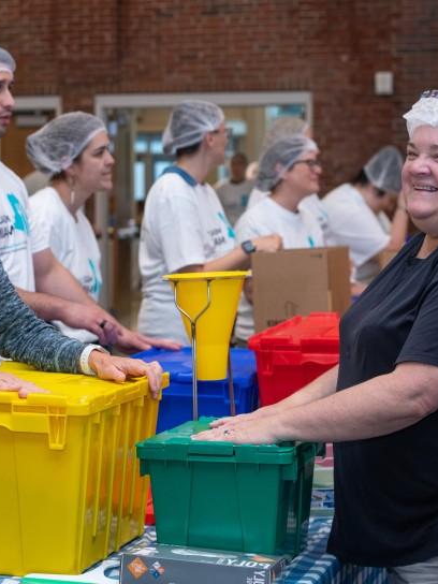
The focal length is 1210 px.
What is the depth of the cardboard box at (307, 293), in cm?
415.6
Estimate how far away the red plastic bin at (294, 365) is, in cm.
290.2
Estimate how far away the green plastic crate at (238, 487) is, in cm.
214.1
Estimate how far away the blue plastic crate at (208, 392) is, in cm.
288.9
